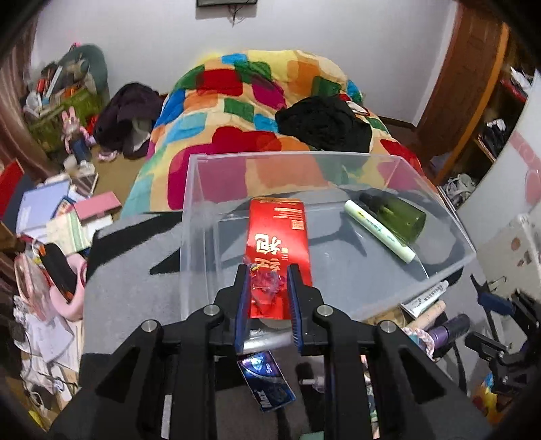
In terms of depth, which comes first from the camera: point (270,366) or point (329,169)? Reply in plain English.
Point (270,366), I think.
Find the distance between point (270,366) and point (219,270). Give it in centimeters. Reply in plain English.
It's about 9.8 centimetres.
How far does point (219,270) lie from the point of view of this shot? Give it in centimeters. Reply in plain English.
I'd estimate 18.7 centimetres.
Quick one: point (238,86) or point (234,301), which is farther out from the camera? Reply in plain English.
Point (238,86) is further.
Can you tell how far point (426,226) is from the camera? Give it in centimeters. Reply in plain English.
About 19.8 centimetres from the camera.
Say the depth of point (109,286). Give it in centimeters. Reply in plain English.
Its depth is about 15.4 centimetres.
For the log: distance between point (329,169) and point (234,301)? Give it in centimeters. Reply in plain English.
Roughly 18.0 centimetres in a straight line.
